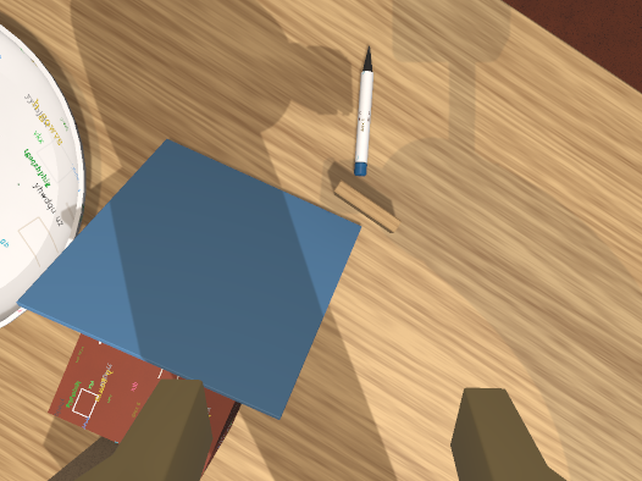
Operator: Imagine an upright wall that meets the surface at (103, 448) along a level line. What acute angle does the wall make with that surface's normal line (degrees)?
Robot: 90
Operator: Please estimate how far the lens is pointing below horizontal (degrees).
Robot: 87
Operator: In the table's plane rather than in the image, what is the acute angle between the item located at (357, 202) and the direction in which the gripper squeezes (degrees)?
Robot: 32
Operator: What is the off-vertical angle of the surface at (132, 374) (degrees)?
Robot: 90
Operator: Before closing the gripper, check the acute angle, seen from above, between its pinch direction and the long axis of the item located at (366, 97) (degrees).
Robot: 88
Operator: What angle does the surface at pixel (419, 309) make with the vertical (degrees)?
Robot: 90
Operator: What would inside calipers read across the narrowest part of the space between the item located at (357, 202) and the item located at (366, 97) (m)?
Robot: 0.011
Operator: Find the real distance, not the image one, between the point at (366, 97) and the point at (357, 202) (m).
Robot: 0.079
